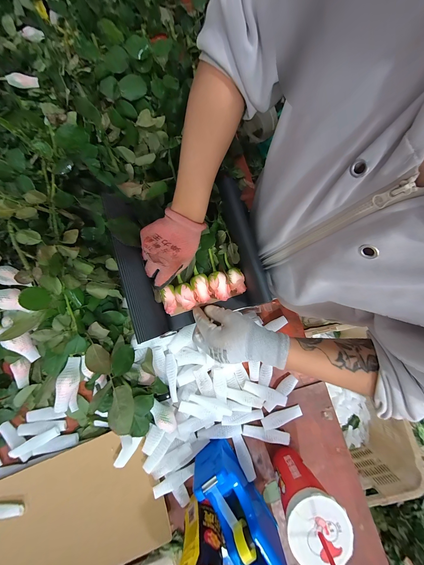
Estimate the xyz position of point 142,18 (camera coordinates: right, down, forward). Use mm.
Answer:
(-206, -795, 584)

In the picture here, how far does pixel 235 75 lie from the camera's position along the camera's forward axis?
22.8 centimetres

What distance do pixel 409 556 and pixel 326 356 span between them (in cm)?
168.4

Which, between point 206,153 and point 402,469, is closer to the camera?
point 206,153

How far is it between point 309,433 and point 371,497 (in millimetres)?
836

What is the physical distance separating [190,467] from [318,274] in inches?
17.50

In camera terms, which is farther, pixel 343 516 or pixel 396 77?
pixel 343 516

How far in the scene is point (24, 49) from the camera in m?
0.57

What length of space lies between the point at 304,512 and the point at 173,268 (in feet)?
1.29

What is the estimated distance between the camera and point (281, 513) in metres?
0.42

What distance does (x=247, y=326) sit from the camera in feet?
1.02

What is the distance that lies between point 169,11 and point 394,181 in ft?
2.98

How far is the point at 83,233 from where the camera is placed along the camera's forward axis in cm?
43.9

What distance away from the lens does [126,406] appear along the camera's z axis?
12.86 inches

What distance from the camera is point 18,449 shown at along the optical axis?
432 mm

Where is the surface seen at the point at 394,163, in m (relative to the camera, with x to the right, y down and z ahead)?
(0.130, -0.085, 0.139)

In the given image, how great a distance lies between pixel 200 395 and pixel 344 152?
0.45 m

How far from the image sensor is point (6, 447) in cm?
45.5

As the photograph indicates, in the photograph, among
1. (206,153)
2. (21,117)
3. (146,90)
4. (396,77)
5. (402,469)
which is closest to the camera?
(396,77)

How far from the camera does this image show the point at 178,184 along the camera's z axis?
0.964ft

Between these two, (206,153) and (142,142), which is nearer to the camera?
(206,153)

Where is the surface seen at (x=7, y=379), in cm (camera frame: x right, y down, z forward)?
(-44.8, 21.0, 47.0)

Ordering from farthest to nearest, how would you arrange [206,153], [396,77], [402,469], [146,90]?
[402,469]
[146,90]
[206,153]
[396,77]
